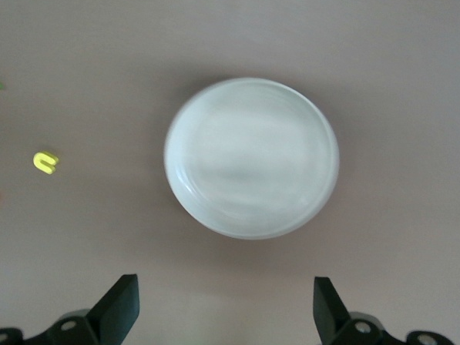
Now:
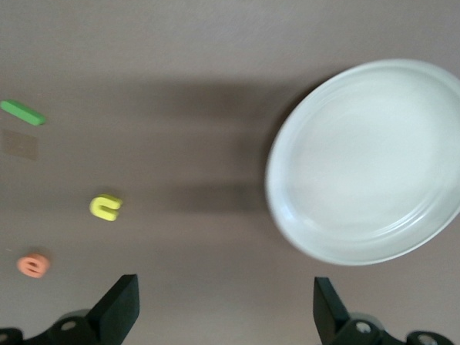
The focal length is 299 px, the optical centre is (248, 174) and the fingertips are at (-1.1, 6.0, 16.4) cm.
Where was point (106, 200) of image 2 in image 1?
[46, 156]
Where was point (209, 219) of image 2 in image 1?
[127, 183]
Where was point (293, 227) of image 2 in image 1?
[189, 198]
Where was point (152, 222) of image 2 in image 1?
[82, 179]
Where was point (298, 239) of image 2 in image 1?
[193, 209]
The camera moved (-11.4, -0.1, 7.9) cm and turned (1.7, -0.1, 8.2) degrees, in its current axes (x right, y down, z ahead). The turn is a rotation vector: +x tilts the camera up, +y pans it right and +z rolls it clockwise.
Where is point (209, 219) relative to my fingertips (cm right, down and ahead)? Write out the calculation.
In image 1: (127, 183)
Lens distortion: small
Corrected for the turn = (127, 183) rotated by (-1.7, 0.1, -8.2) degrees = (130, 209)
Disparity in x = 130 - 209 = -79 px
Pixels from centre = 130 - 248 = -118 px
Depth = (focal length * move right - pixels from centre * move ahead) / disparity = (299 * (-11.4) - (-118) * 7.9) / (-79) = (-3408.6 - (-932.2)) / (-79) = -2476.4 / (-79) = 31.3 cm
Right of the camera = (x - centre x) * depth / focal length = (209 - 248) * 31.3 / 299 = -4.1 cm
Down from the camera = (y - centre y) * depth / focal length = (219 - 174) * 31.3 / 299 = 4.7 cm
From the fingertips = (right, down, depth) - fingertips = (-4.1, 4.7, 31.3) - (-1.1, 6.0, 16.4) = (-3.0, -1.3, 14.9) cm
Between the fingers? no
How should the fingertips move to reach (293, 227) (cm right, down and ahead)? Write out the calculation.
In image 1: (189, 198)
Lens distortion: small
Corrected for the turn = (189, 198) rotated by (-1.7, 0.1, -8.2) degrees = (194, 215)
Disparity in x = 194 - 293 = -99 px
Pixels from centre = 194 - 248 = -54 px
Depth = (focal length * move right - pixels from centre * move ahead) / disparity = (299 * (-11.4) - (-54) * 7.9) / (-99) = (-3408.6 - (-426.6)) / (-99) = -2982 / (-99) = 30.1 cm
Right of the camera = (x - centre x) * depth / focal length = (293 - 248) * 30.1 / 299 = 4.5 cm
Down from the camera = (y - centre y) * depth / focal length = (227 - 174) * 30.1 / 299 = 5.3 cm
From the fingertips = (right, down, depth) - fingertips = (4.5, 5.3, 30.1) - (-1.1, 6.0, 16.4) = (5.6, -0.7, 13.7) cm
Between the fingers? no
